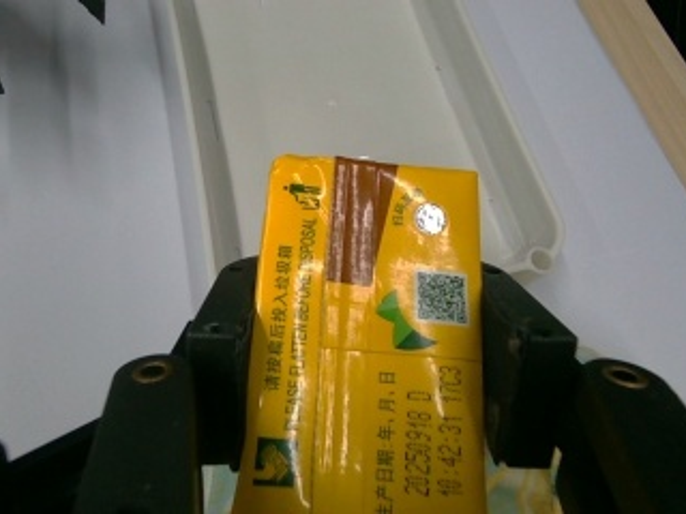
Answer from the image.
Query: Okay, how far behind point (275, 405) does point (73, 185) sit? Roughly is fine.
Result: 22 cm
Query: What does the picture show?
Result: A black gripper holds a yellow carton with printed text and a QR code above a pale tray.
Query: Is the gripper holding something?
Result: Yes, it's holding a yellow carton.
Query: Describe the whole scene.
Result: Two black gripper jaws hold a yellow carton printed with Chinese and English text, a QR code and a date stamp. Behind it, a shallow off-white tray rests on a pale surface. A strip of light wood is visible in the top right corner.
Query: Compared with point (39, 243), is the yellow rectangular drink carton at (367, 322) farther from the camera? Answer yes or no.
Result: no
